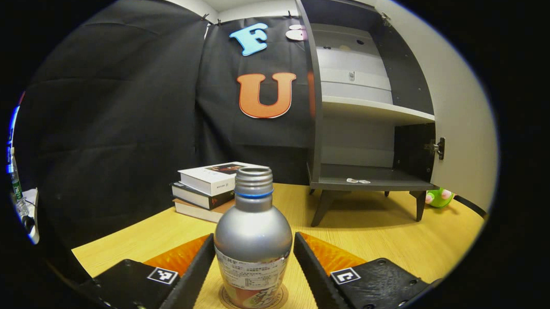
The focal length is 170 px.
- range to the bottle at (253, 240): 9.7 cm
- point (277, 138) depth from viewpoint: 75.1 cm
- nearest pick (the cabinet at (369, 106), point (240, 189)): point (240, 189)
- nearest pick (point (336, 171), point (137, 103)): point (336, 171)
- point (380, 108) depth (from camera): 29.8 cm
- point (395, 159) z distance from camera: 50.6 cm
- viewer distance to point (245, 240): 9.7 cm
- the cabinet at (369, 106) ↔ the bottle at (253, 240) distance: 34.3 cm
